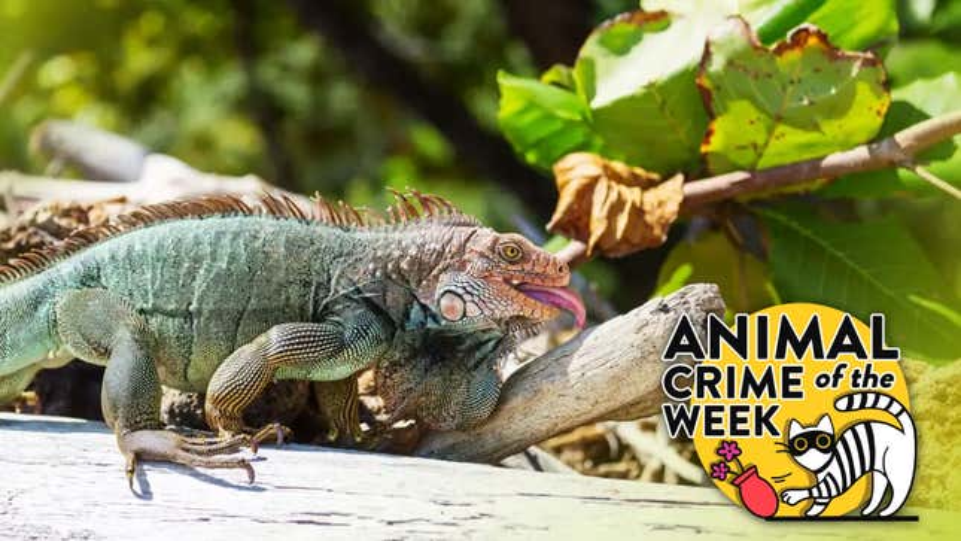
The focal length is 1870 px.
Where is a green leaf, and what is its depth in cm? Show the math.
Location: (785, 99)
Edges: (708, 102), (887, 94)
Apparent span = sqrt((887 - 708)^2 + (102 - 94)^2) = 179 px
True span ≈ 14.2 cm
Distance = focal length * true span / apparent span = 1870 * 14.2 / 179 = 148.3 cm
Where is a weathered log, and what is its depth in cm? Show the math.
Location: (583, 380)
Edges: (422, 455), (720, 300)
Apparent span = sqrt((720 - 422)^2 + (455 - 300)^2) = 336 px
True span ≈ 24.6 cm
Distance = focal length * true span / apparent span = 1870 * 24.6 / 336 = 136.9 cm
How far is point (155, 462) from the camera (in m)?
1.321
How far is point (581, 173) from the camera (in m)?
1.549
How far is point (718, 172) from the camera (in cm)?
157.1
